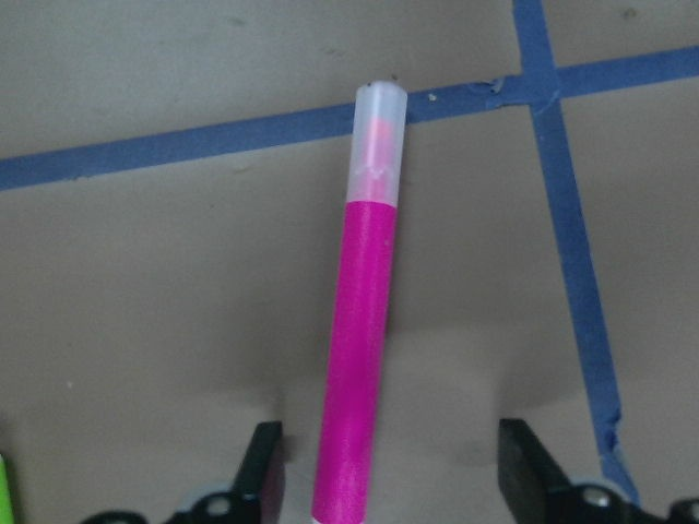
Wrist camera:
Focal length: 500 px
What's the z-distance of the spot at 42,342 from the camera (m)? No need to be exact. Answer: I'd say 0.16 meters.
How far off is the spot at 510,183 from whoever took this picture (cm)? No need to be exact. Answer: Its depth is about 16 centimeters.
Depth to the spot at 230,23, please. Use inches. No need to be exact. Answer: Roughly 6 inches from the viewpoint.
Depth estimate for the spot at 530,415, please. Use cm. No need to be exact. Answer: 15 centimeters, roughly.
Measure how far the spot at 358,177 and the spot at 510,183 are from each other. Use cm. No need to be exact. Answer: Straight line: 5 centimeters.
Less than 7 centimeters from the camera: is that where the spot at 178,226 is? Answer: no
